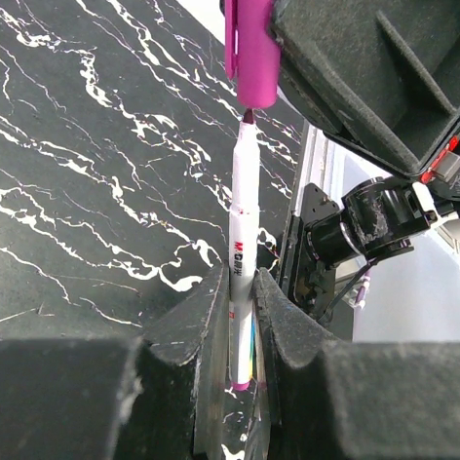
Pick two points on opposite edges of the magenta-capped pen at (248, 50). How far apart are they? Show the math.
Real span: about 1.4 cm
Edge pixels: (225, 50), (279, 50)
Span in pixels = 279 - 225 = 54 px
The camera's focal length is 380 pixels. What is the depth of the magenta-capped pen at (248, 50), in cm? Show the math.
Distance from the camera = focal length * real span / span in pixels = 380 * 1.4 / 54 = 9.9 cm
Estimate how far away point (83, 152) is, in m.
0.34
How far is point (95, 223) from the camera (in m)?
0.32
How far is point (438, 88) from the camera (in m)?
0.12
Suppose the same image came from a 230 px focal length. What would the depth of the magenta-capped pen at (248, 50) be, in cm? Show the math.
Distance from the camera = focal length * real span / span in pixels = 230 * 1.4 / 54 = 6.0 cm
